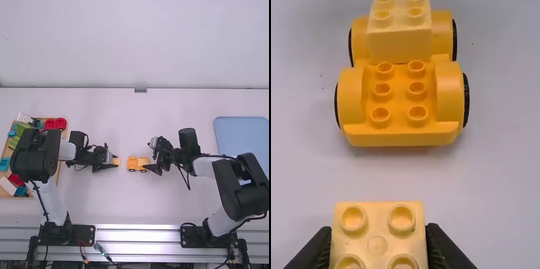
* **the car at 402,136 vertical alignment error from the tool axis, hand camera (cm; use signs: + is up):** 2.7
* **the car at 402,136 left or right of hand:** right
* **fingertip advance needed to reach the car at 402,136 (cm):** 3.4
